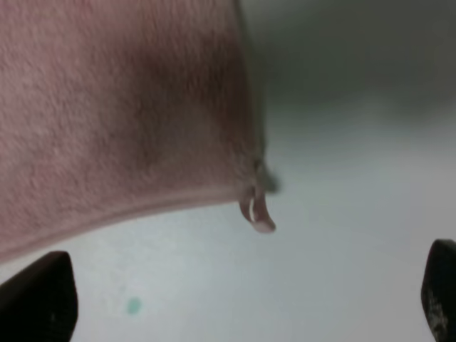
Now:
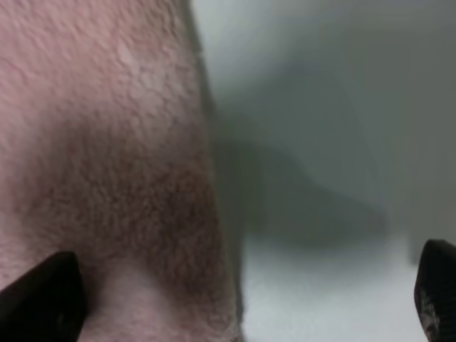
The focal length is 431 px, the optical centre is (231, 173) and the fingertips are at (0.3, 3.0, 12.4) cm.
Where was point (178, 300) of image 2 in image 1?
[222, 124]
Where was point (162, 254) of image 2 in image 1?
[211, 92]
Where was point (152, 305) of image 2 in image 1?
[205, 131]
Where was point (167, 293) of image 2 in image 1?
[215, 120]
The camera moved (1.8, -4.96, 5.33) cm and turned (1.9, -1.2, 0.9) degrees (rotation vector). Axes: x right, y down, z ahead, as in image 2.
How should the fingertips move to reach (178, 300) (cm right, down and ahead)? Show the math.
Same point in image 1: (222, 124)
Lens distortion: small
With the camera's turn undone = (222, 124) rotated by (-1.9, 1.2, -0.9) degrees = (230, 139)
Parallax in y = 139 - 300 = -161 px
Pixels from centre = 139 - 173 = -34 px
Depth = (focal length * move down - pixels from centre * move ahead) / parallax = (431 * (-4.96) - (-34) * 5.33) / (-161) = (-2137.76 - (-181.22)) / (-161) = -1956.54 / (-161) = 12.2 cm
Right of the camera = (x - centre x) * depth / focal length = (178 - 231) * 12.2 / 431 = -1.5 cm
Down from the camera = (y - centre y) * depth / focal length = (300 - 173) * 12.2 / 431 = 3.6 cm
From the fingertips = (right, down, depth) - fingertips = (-1.5, 3.6, 12.2) - (0.3, 3.0, 12.4) = (-1.8, 0.6, -0.2) cm
Between the fingers? yes
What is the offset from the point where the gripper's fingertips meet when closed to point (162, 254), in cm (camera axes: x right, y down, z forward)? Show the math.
Same point in image 1: (211, 92)
Lens distortion: small
With the camera's turn undone = (211, 92) rotated by (-1.9, 1.2, -0.9) degrees = (219, 107)
Parallax in y = 107 - 254 = -147 px
Pixels from centre = 107 - 173 = -66 px
Depth = (focal length * move down - pixels from centre * move ahead) / parallax = (431 * (-4.96) - (-66) * 5.33) / (-147) = (-2137.76 - (-351.78)) / (-147) = -1785.98 / (-147) = 12.1 cm
Right of the camera = (x - centre x) * depth / focal length = (162 - 231) * 12.1 / 431 = -1.9 cm
Down from the camera = (y - centre y) * depth / focal length = (254 - 173) * 12.1 / 431 = 2.3 cm
From the fingertips = (right, down, depth) - fingertips = (-1.9, 2.3, 12.1) - (0.3, 3.0, 12.4) = (-2.2, -0.7, -0.3) cm
Between the fingers? maybe
